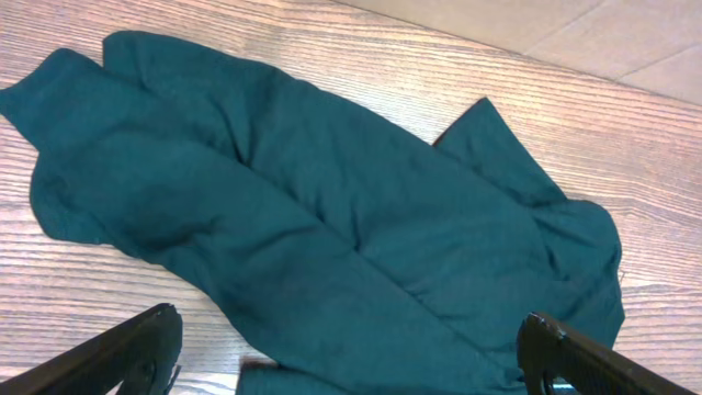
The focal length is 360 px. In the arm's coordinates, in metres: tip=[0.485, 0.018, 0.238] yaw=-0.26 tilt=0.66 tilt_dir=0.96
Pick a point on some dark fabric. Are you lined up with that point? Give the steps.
Dark fabric: pixel (376, 246)
Spot straight below the gripper: (281, 275)
Offset right in the picture ≈ 0.092 m
Offset up in the picture ≈ 0.028 m
Picture right, in the arm's axes = (cos(yaw), sin(yaw)) = (cos(-0.26), sin(-0.26)) = (0.966, -0.257)
Picture up, in the arm's axes = (-sin(yaw), cos(yaw)) = (0.257, 0.966)
Move = offset right · picture right + offset up · picture up = 0.092 · (0.966, -0.257) + 0.028 · (0.257, 0.966) = (0.096, 0.003) m
Target = tip + move = (0.485, 0.018) + (0.096, 0.003) = (0.581, 0.021) m
Length of the move = √(0.096² + 0.003²) = 0.096 m
Lined up (within 0.02 m)? 0.096 ≥ 0.02, so no
